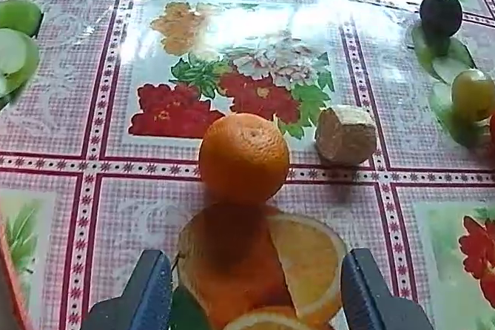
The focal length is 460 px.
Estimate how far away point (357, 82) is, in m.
0.225
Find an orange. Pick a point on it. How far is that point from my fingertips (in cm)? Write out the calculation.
Where the fingertips would meet: at (253, 261), depth ~ 13.1 cm
Orange: at (242, 149), depth ~ 16.0 cm
Forward = object depth - fingertip depth = 16.0 - 13.1 = 2.9 cm
Right of the fingertips ~ -0.4 cm
Down from the fingertips ~ -3.2 cm
Straight-line distance = sqrt(forward**2 + right**2 + down**2) = sqrt(2.9**2 + (-0.4)**2 + (-3.2)**2) = 4.3 cm
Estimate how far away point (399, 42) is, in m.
0.249
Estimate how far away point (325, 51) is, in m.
0.235
